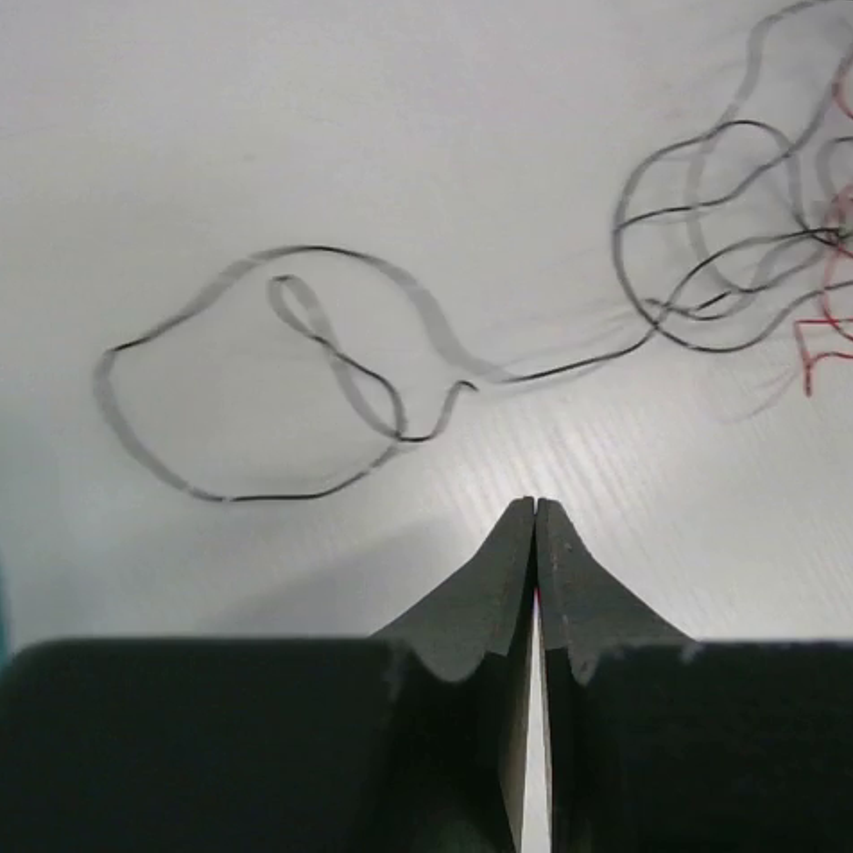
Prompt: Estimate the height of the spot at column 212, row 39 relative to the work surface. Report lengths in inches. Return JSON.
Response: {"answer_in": 0.0}

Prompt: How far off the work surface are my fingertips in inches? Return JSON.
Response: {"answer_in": 4.1}

